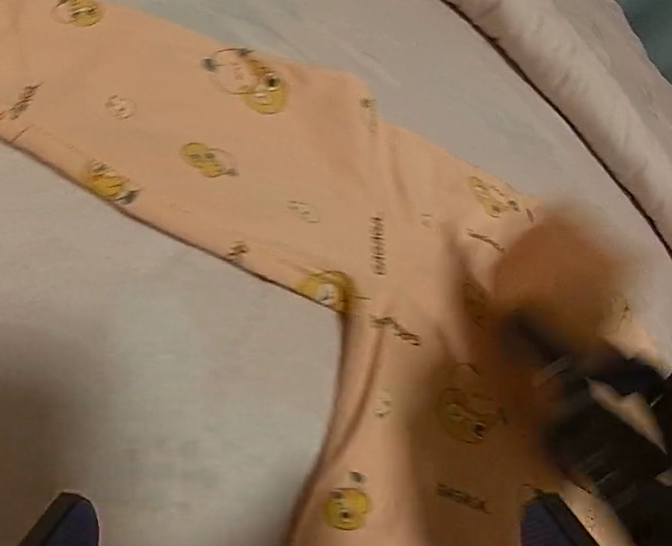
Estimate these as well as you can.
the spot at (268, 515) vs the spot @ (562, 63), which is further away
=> The spot @ (562, 63)
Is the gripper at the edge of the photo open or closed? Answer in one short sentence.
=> The gripper looks open, with its two dark tips far apart at the bottom corners.
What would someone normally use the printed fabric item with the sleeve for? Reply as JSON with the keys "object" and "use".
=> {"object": "long-sleeved garment", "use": "wearing on the body as clothing"}
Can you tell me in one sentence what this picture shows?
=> A peach-coloured garment with yellow cartoon faces and dark lettering lies spread on a pale fabric surface, while a blurry black and orange-brown shape reaches in from the right.
